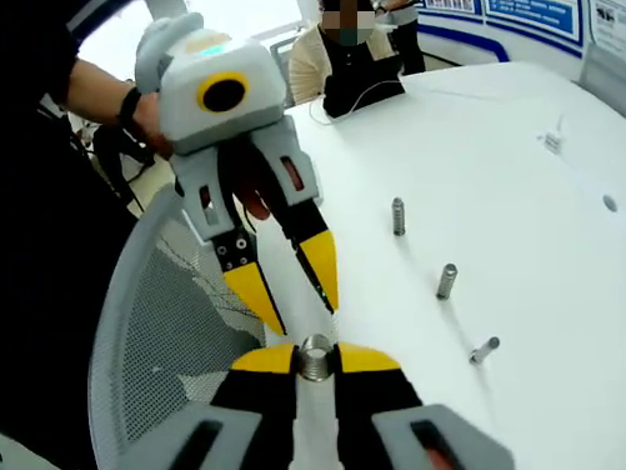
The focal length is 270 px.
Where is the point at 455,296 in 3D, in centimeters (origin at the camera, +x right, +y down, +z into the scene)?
(15.9, 7.1, 25.9)

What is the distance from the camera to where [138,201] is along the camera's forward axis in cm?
240.5

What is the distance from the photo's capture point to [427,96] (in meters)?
0.569

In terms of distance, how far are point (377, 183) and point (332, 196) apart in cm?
7.7

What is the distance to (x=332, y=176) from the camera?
0.452 metres

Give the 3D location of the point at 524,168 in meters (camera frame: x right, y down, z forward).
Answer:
(0.365, -0.110, 0.335)

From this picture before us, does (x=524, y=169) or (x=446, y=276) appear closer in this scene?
(x=446, y=276)

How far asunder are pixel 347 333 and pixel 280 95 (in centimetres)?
23.9

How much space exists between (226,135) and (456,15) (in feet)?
11.094

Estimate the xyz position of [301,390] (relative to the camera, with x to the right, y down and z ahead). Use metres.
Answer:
(-0.012, 0.164, 0.242)

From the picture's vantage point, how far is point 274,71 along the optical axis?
121 millimetres

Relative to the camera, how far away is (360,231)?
0.357 metres

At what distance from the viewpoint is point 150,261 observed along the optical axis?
267mm

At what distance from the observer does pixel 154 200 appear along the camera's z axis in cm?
29.0

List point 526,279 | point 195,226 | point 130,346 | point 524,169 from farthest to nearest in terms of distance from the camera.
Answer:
point 524,169 > point 526,279 > point 130,346 > point 195,226

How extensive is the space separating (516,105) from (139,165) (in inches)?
150.44

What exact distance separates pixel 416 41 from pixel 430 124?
2.180 metres

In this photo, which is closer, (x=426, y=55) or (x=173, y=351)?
(x=173, y=351)

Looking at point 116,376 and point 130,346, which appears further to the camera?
point 130,346

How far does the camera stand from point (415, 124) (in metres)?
0.495

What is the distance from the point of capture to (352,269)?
0.323 metres

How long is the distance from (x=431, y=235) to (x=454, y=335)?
0.136 m

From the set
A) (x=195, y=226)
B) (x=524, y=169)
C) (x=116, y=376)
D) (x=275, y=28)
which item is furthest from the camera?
(x=275, y=28)
